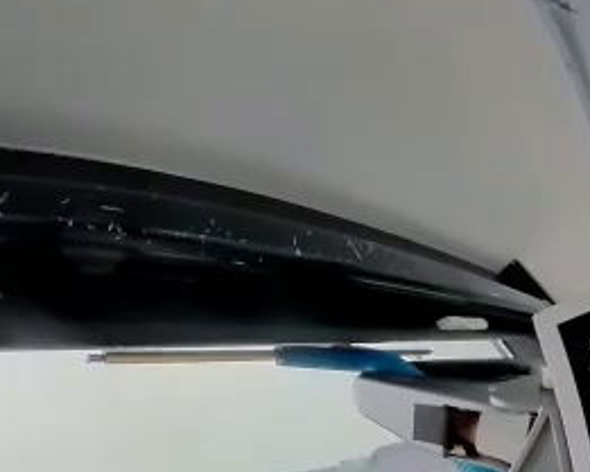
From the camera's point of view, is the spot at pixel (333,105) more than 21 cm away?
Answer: yes
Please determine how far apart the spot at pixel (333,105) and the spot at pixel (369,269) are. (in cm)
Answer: ~15.4 cm
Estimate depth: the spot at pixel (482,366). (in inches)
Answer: Approximately 7.5 in.
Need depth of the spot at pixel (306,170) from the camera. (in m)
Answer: About 0.314 m from the camera.
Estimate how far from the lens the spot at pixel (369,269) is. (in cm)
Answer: 19.8 cm, roughly.
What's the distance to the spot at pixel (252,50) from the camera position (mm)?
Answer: About 236 mm from the camera.
